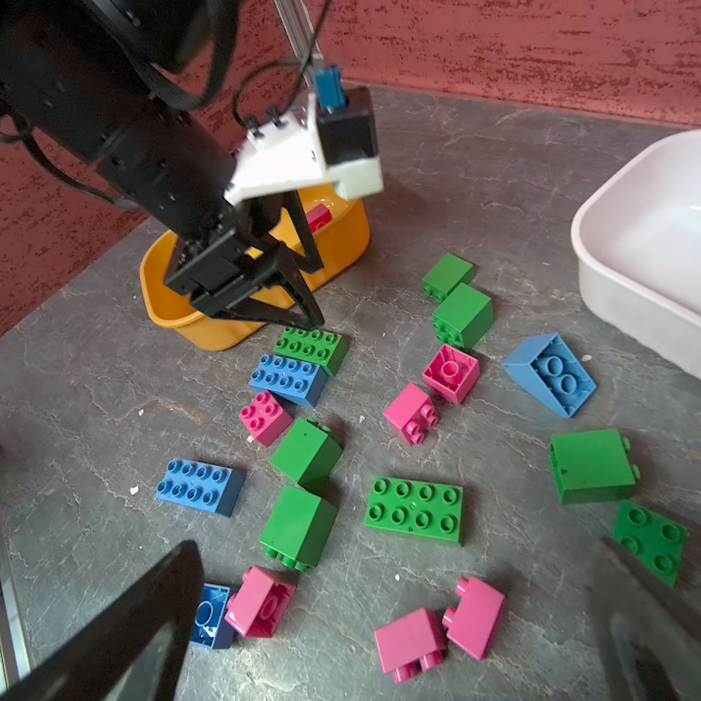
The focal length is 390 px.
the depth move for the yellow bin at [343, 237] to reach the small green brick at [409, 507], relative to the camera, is closer
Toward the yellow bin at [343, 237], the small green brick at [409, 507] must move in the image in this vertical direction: up.
